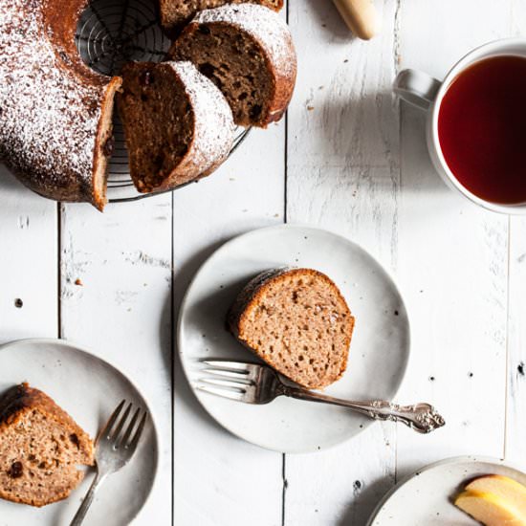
**Question:** How far off is the round white plate at (365, 343) from whoever took this picture, in metres?
**Answer:** 0.857 metres

**Question:** How far off is the silver fork at (273, 388) from whoever took this picture, in metres?
**Answer:** 0.841 metres

**Question:** How far off is the cake slice on plate at (295, 324) from whoever took this picture, in metres?
**Answer:** 0.832 metres

**Question:** How far off is the spot at (252, 288) from whoever took this picture, in metres?
**Answer:** 0.821 metres

